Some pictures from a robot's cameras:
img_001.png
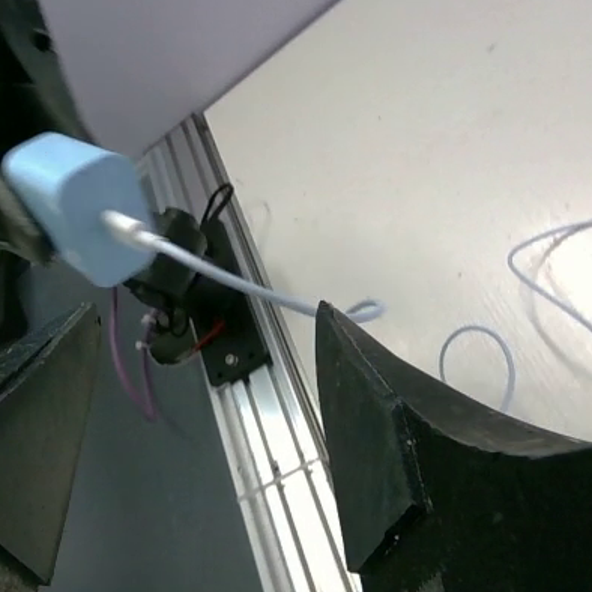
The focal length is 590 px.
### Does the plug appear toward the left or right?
Left

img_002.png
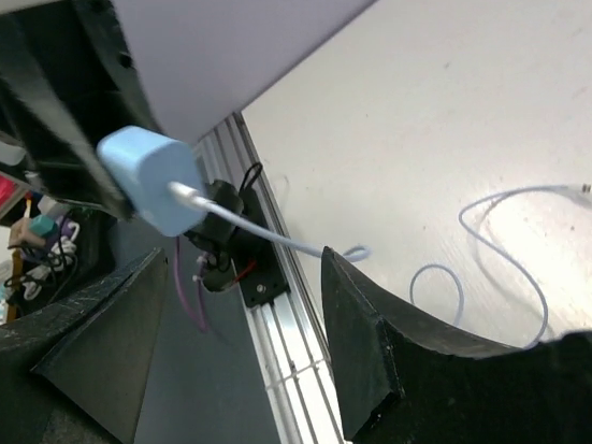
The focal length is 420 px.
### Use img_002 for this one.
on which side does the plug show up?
Left

